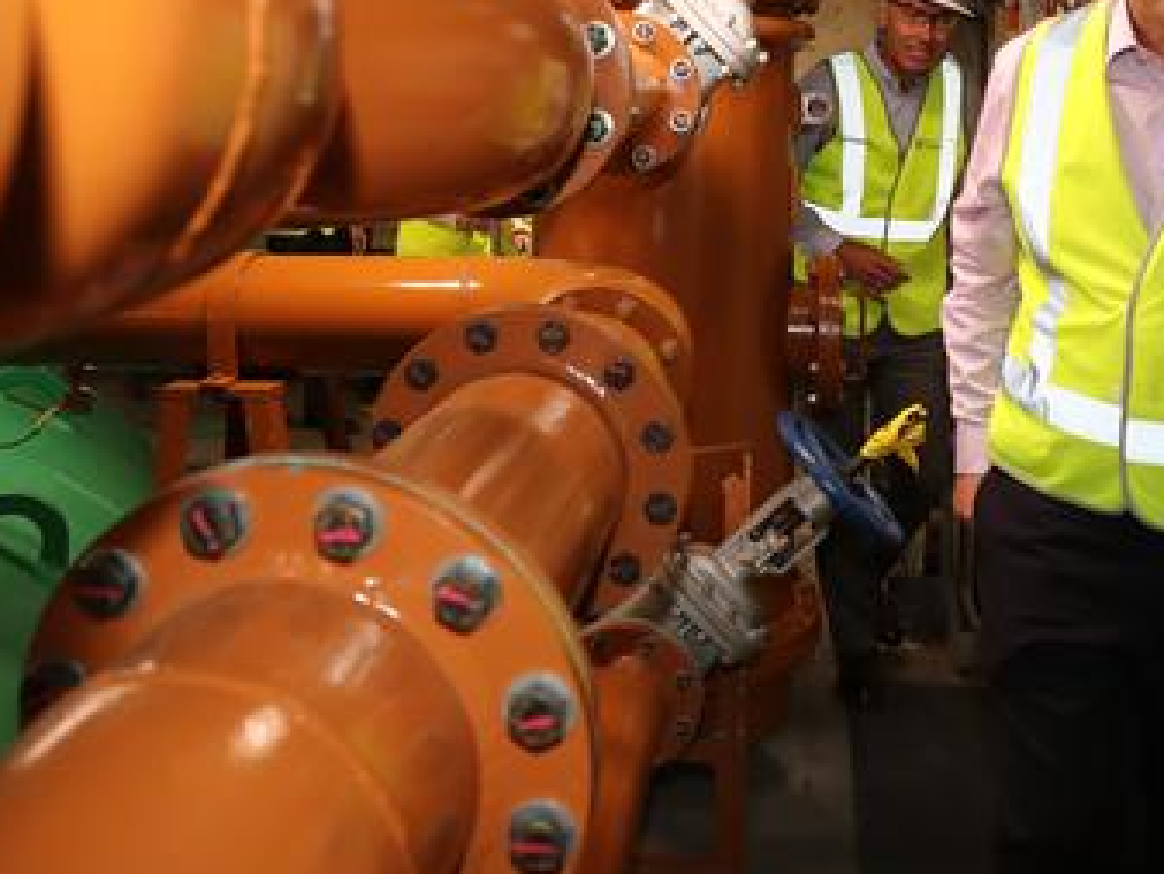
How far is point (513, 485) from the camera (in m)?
0.998
